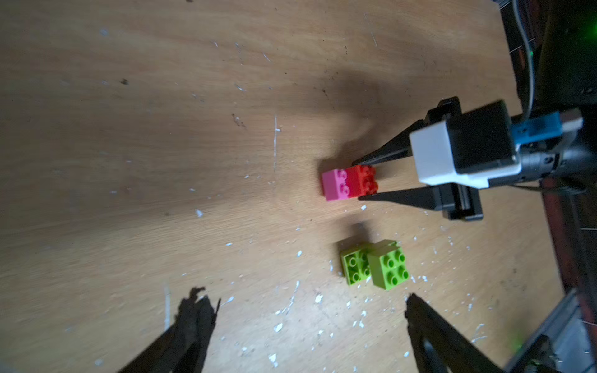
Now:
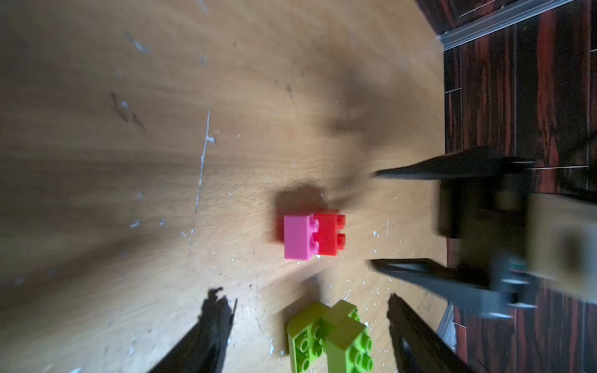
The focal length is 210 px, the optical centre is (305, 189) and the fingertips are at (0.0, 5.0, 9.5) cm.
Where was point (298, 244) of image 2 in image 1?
[332, 189]
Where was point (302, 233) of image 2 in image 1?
[333, 181]
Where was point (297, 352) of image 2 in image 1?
[348, 269]
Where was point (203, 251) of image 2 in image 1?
[280, 194]
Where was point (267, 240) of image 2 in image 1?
[319, 192]
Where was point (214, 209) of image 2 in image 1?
[284, 170]
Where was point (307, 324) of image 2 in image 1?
[355, 250]
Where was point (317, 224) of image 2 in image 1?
[344, 174]
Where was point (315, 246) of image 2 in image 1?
[345, 189]
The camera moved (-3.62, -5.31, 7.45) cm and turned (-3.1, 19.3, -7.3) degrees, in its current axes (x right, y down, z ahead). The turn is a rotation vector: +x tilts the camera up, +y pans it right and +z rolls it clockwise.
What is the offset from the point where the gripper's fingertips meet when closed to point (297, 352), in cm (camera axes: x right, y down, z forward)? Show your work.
Same point in image 1: (348, 269)
Lens distortion: small
With the camera's turn undone = (348, 269) rotated by (3.1, -19.3, 7.3) degrees = (267, 256)
Parallax in y = 256 - 352 = -96 px
Pixels from centre = 256 - 189 = 67 px
Depth = (focal length * move down - pixels from centre * move ahead) / parallax = (210 * (-5.31) - 67 * 7.45) / (-96) = (-1115.1 - 499.15) / (-96) = -1614.25 / (-96) = 16.8 cm
Right of the camera: about -0.7 cm
Down from the camera: about 12.3 cm
From the fingertips = (right, down, depth) - fingertips = (-0.7, 12.3, 16.8) - (0.0, 5.0, 9.5) = (-0.7, 7.3, 7.3) cm
Would the fingertips close on that exact spot? no
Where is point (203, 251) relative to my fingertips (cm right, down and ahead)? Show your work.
Same point in image 1: (280, 194)
Lens distortion: small
With the camera's turn undone = (280, 194) rotated by (3.1, -19.3, 7.3) degrees = (203, 174)
Parallax in y = 174 - 251 = -77 px
Pixels from centre = 174 - 189 = -15 px
Depth = (focal length * move down - pixels from centre * move ahead) / parallax = (210 * (-5.31) - (-15) * 7.45) / (-77) = (-1115.1 - (-111.75)) / (-77) = -1003.35 / (-77) = 13.0 cm
Right of the camera: about -6.4 cm
Down from the camera: about 3.7 cm
From the fingertips = (right, down, depth) - fingertips = (-6.4, 3.7, 13.0) - (0.0, 5.0, 9.5) = (-6.4, -1.3, 3.5) cm
Would the fingertips close on that exact spot? no
